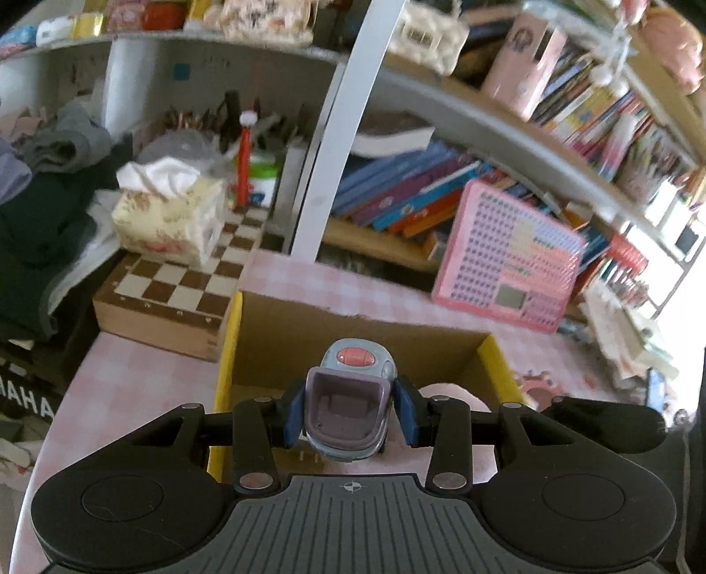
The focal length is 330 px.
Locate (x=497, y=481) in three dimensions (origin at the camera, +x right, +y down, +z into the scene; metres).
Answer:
(0.030, 0.037, 0.057)

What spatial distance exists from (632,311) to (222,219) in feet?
2.756

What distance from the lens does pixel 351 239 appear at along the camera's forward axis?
529mm

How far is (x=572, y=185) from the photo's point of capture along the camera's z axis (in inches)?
26.09

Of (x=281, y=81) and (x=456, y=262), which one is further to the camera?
(x=281, y=81)

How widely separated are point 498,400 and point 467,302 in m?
0.296

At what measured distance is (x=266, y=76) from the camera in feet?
1.826

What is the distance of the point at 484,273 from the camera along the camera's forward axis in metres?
0.535

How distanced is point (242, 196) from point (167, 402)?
32.3 centimetres

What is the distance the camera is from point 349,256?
23.31 inches

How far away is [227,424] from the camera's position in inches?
3.48

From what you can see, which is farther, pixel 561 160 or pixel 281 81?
pixel 281 81

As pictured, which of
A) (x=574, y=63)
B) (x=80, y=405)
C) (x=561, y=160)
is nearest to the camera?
(x=80, y=405)

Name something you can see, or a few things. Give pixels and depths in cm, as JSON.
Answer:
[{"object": "small blue-grey toy car", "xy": [349, 398], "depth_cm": 13.2}, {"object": "tissue box", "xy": [168, 221], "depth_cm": 29.1}, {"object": "yellow-edged cardboard box", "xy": [227, 353], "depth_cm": 19.2}, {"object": "white shelf post", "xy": [336, 146], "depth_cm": 40.3}, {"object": "chessboard case", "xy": [177, 292], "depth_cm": 30.3}, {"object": "pink toy tablet", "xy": [512, 265], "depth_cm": 54.1}]

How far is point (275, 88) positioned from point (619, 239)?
2.910 ft

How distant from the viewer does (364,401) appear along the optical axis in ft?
0.432

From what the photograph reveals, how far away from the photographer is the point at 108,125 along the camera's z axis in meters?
0.397

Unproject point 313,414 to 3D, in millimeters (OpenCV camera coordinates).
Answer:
(-17, 46, 131)
